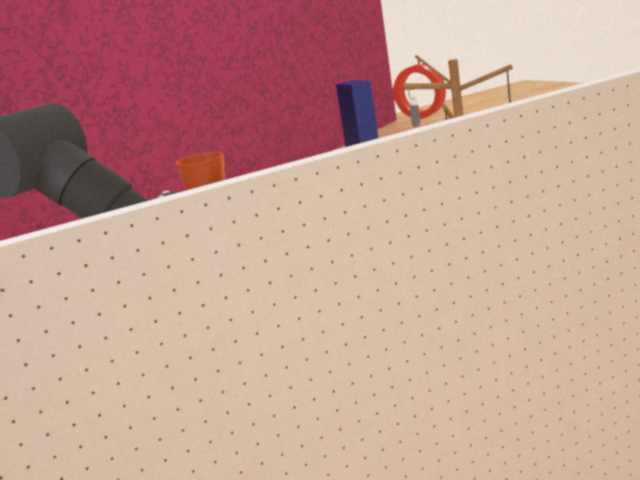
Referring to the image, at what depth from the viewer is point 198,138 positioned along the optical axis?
15.019ft

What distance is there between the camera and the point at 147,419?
81.3 centimetres

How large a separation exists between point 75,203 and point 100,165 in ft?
0.176

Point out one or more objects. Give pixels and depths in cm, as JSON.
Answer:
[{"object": "cup", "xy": [201, 170], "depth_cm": 134.3}]

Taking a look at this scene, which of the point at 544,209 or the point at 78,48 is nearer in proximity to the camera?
the point at 544,209

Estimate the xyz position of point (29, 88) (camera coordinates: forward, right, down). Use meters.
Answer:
(3.665, -1.363, -0.711)

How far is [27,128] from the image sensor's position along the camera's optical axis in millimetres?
875

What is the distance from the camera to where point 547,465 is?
1.108 meters

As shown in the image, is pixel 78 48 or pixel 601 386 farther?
pixel 78 48

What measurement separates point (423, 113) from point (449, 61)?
0.156 meters

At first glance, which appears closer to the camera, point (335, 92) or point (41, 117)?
point (41, 117)

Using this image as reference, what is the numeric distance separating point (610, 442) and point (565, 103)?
0.520m

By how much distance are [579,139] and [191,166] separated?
647 mm

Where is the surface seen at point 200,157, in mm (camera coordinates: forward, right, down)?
(1415, -216, -149)

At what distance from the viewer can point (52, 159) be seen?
883mm

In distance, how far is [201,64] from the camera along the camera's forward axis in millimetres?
4565

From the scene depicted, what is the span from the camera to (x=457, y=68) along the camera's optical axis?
4.501ft

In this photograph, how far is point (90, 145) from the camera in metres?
3.962
